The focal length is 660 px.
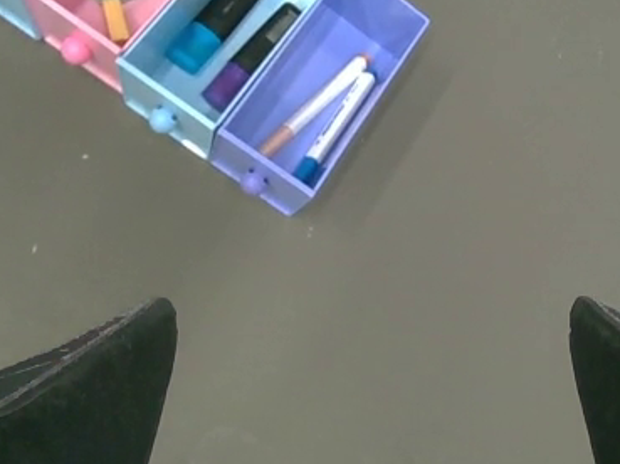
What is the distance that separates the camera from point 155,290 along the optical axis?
480mm

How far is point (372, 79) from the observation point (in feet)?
1.725

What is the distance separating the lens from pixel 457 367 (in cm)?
51.0

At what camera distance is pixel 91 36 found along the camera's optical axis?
43.1cm

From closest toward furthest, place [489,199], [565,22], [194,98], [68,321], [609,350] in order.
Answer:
1. [609,350]
2. [68,321]
3. [194,98]
4. [489,199]
5. [565,22]

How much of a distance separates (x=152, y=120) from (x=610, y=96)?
40.9cm

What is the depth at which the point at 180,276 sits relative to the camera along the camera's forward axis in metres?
0.485

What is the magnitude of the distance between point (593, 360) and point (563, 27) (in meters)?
0.541

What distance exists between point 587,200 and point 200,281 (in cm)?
33.7

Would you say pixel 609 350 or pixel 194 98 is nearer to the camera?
pixel 609 350

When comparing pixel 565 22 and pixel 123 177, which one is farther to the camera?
pixel 565 22

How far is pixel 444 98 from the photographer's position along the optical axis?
552mm

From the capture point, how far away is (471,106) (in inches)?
21.83

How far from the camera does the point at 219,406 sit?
474mm

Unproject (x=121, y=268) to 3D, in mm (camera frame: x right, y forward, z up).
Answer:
(-130, 479, -25)

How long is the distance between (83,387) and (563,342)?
49.6 cm

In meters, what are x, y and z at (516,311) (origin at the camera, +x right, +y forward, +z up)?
(0.170, 0.529, -0.066)

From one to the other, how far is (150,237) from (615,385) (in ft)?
1.341

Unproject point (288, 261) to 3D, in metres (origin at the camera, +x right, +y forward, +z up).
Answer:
(-0.015, 0.501, -0.022)

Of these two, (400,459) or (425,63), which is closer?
(400,459)

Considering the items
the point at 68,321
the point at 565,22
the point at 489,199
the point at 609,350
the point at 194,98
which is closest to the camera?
the point at 609,350

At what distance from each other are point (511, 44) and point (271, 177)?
275 mm

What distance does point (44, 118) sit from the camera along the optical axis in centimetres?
48.8
